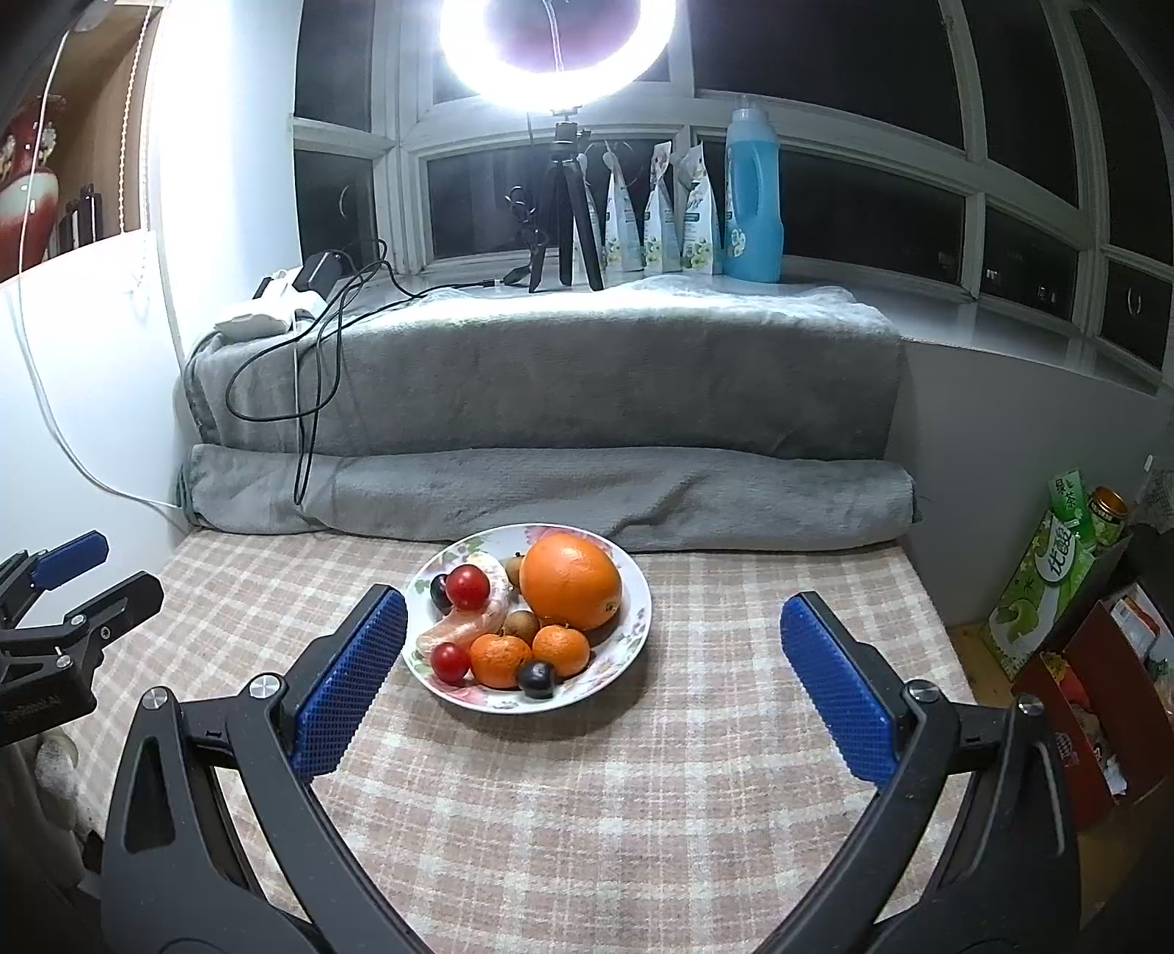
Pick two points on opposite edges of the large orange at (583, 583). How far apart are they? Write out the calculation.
True size: about 7.3 cm
Edge pixels: (518, 572), (622, 590)
Size in pixels = sqrt((622 - 518)^2 + (590 - 572)^2) = 106 px
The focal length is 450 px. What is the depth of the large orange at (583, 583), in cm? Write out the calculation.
Distance = focal length * true size / size in pixels = 450 * 7.3 / 106 = 31.0 cm
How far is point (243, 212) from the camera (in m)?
0.47
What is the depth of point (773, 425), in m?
0.39
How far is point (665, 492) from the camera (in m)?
0.38
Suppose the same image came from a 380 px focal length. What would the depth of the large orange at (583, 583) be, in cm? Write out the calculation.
Distance = focal length * true size / size in pixels = 380 * 7.3 / 106 = 26.2 cm
